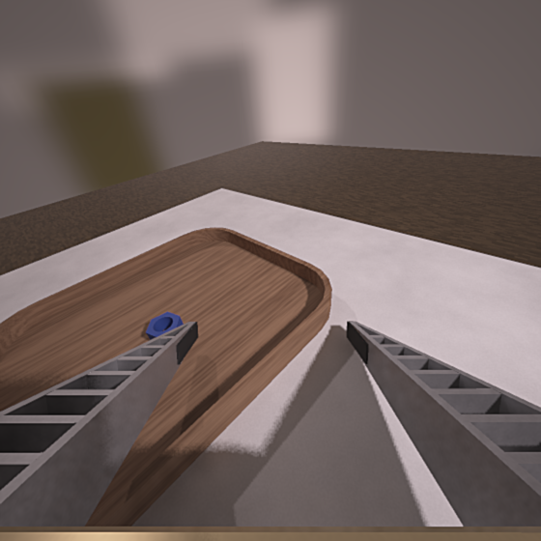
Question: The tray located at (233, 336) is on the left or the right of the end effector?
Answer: Left

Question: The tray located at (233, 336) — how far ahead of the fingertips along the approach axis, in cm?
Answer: Around 0.6 cm

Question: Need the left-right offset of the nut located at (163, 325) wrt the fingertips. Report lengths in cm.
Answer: 7.4 cm to the left

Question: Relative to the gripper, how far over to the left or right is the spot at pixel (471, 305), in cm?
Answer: 13.3 cm to the right

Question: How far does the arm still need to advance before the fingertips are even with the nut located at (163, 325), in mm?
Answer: Around 16 mm

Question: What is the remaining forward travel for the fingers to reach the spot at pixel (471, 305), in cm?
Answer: Around 1.4 cm

